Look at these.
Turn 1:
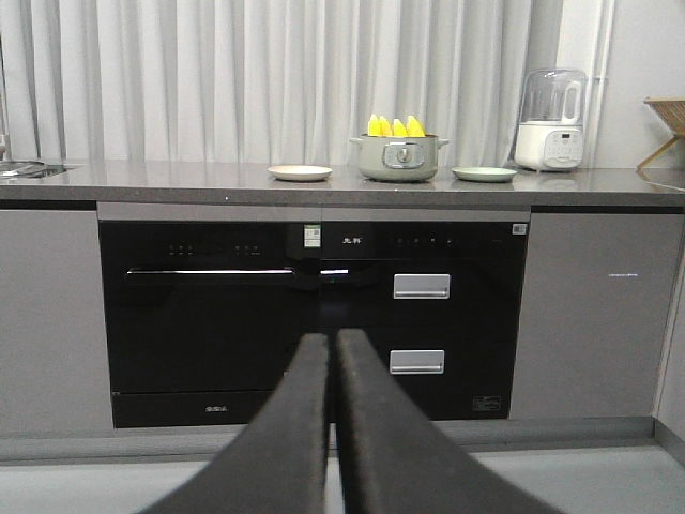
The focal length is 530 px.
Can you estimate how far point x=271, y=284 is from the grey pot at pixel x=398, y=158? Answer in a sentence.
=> A string stretched from the grey pot at pixel x=398, y=158 to point x=271, y=284 would measure 54 cm.
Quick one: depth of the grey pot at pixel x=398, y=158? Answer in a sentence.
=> The range from the camera to the grey pot at pixel x=398, y=158 is 160 cm.
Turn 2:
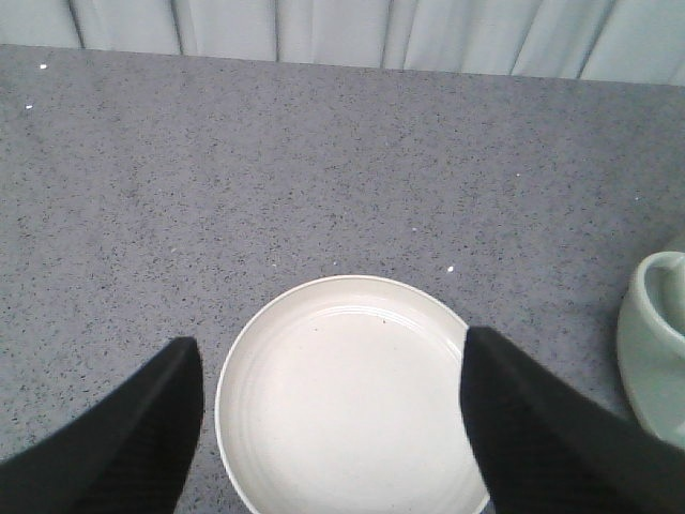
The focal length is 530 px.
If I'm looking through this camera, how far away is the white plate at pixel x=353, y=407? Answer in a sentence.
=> The camera sees the white plate at pixel x=353, y=407 at a depth of 37 cm.
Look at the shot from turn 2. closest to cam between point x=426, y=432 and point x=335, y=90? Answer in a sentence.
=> From the camera's viewpoint, the closer of point x=426, y=432 and point x=335, y=90 is point x=426, y=432.
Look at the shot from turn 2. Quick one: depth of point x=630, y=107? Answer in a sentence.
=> Point x=630, y=107 lies at roughly 62 cm from the camera.
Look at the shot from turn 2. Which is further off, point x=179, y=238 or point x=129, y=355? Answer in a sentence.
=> Depth comparison of point x=179, y=238 and point x=129, y=355: the farther is point x=179, y=238.
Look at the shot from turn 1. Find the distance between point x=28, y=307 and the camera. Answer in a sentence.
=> Point x=28, y=307 sits 141 cm from the camera.
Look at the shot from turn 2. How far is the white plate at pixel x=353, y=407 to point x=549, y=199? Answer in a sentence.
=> From the white plate at pixel x=353, y=407 to point x=549, y=199 it is 29 cm.
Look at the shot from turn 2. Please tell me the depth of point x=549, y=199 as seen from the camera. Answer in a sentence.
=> Along the camera's viewing axis, point x=549, y=199 is 52 cm out.
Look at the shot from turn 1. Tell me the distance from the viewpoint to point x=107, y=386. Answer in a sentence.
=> By my estimate, point x=107, y=386 is 150 cm from the camera.
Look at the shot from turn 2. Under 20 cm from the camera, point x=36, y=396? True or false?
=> False.
